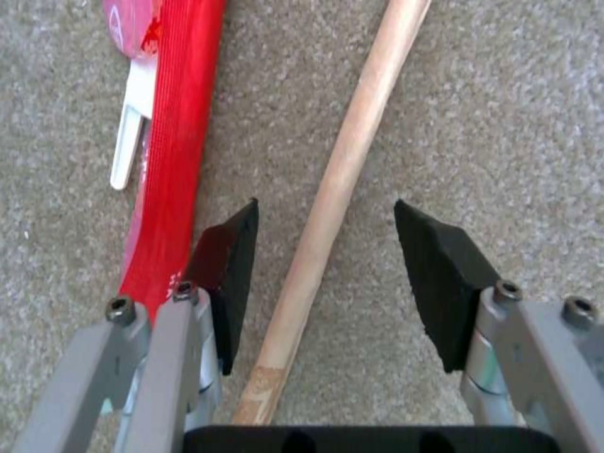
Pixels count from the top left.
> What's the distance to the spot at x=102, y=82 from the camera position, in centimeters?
Roughly 15.3cm from the viewpoint.
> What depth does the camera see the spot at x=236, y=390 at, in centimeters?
Somewhere near 16.9cm.
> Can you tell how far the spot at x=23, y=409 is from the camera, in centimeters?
Approximately 17.4cm.
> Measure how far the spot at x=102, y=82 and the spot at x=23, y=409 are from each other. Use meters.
Just about 0.147m.
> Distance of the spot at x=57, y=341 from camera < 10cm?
No.
